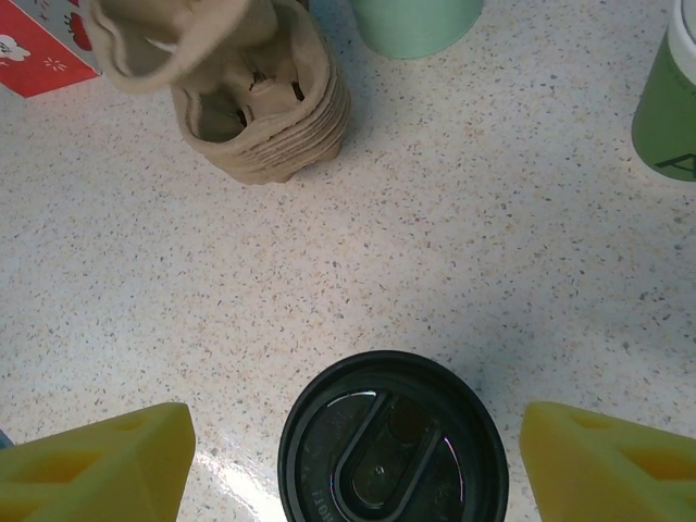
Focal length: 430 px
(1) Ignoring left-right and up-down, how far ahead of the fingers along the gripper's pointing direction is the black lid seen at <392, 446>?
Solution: 1.6 inches
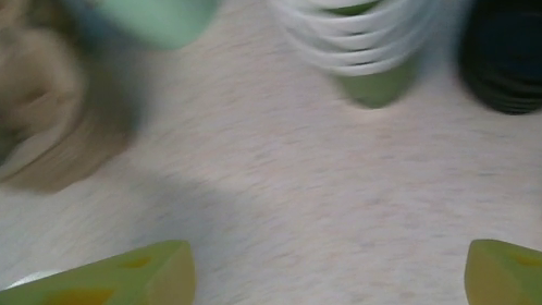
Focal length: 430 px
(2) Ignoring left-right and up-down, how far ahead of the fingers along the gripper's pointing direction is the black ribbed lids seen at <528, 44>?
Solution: 8.6 inches
